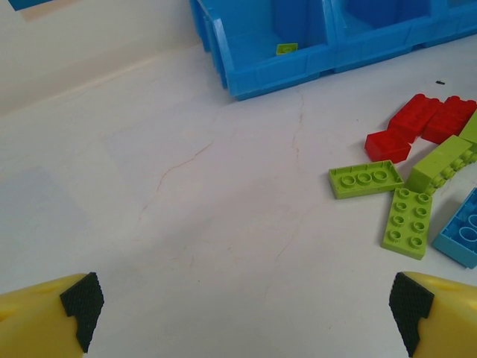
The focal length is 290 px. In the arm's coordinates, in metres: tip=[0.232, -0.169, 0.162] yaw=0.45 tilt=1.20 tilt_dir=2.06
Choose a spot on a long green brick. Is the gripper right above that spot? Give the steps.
Long green brick: pixel (431, 173)
Where the gripper would land: below the image
Error right in the image ~ 0.156 m
Error up in the image ~ 0.140 m
Image right, in the arm's axes = (cos(yaw), sin(yaw)) = (cos(0.45), sin(0.45)) = (0.900, 0.435)
Image up, in the arm's axes = (-sin(yaw), cos(yaw)) = (-0.435, 0.900)
Move = error right * image right + error up * image up = 0.156 * (0.900, 0.435) + 0.140 * (-0.435, 0.900) = (0.079, 0.194) m
New position = tip + move = (0.232, -0.169) + (0.079, 0.194) = (0.311, 0.025) m
Length of the move = sqrt(0.079**2 + 0.194**2) = 0.209 m
Lined up (within 0.02 m)? 0.209 >= 0.02, so no
